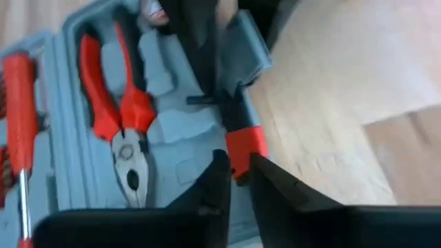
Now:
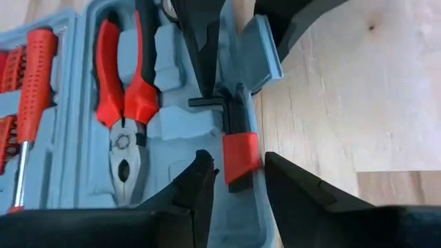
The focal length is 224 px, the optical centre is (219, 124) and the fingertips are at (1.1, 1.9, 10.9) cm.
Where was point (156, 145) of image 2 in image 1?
[160, 149]
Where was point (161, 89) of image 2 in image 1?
[155, 95]
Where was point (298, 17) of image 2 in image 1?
[283, 3]
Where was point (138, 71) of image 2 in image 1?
[130, 82]
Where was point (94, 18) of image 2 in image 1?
[72, 35]
